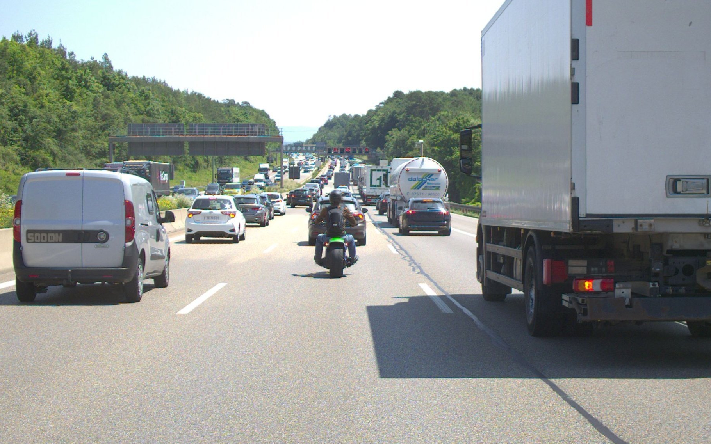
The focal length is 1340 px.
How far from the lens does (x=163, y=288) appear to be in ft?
70.6

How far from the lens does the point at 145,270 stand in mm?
18621

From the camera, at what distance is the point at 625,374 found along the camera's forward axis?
11.6m

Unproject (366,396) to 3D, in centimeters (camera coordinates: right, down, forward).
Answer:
(8, 132, 1014)

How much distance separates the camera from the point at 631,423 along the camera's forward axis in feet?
29.6

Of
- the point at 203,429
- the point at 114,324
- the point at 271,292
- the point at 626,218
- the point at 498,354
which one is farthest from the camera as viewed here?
the point at 271,292

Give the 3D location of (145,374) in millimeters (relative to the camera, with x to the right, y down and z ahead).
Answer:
(-1787, 1288, 11378)

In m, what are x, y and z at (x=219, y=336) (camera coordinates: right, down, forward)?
(-1.46, 1.23, 14.42)

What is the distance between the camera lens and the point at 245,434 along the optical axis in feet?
28.2

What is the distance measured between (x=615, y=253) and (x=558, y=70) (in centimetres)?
213

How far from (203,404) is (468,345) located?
4.61 metres

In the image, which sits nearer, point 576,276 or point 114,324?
point 576,276

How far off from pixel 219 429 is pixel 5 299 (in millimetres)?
11284

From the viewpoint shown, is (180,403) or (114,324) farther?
(114,324)

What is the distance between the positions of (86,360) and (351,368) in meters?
2.49

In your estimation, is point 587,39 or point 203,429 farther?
point 587,39

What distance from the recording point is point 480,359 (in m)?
12.6

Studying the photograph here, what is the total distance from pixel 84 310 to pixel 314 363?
6.26m

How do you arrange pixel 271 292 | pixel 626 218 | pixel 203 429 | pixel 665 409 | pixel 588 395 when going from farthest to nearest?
1. pixel 271 292
2. pixel 626 218
3. pixel 588 395
4. pixel 665 409
5. pixel 203 429

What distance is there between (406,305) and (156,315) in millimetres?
3754

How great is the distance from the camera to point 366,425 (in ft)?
29.2

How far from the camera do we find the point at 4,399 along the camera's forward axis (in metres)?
9.96

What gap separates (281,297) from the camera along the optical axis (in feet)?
65.6
